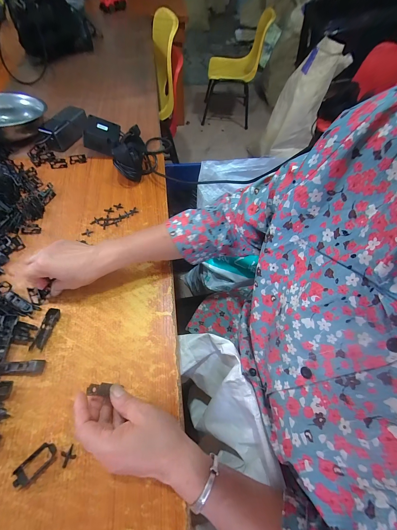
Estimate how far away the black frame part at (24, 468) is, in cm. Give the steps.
Endpoints: (55, 445), (13, 487)
Actual size ~ 7.4 cm
Size in the image = sqrt((55 - 13)**2 + (487 - 445)**2) = 59 px
Focal length ~ 220 px
Depth = focal length * actual size / size in the image = 220 * 7.4 / 59 = 27.6 cm
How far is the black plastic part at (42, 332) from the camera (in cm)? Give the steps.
Endpoints: (56, 308), (36, 348)
Actual size ~ 7.2 cm
Size in the image = sqrt((56 - 36)**2 + (348 - 308)**2) = 45 px
Depth = focal length * actual size / size in the image = 220 * 7.2 / 45 = 35.2 cm
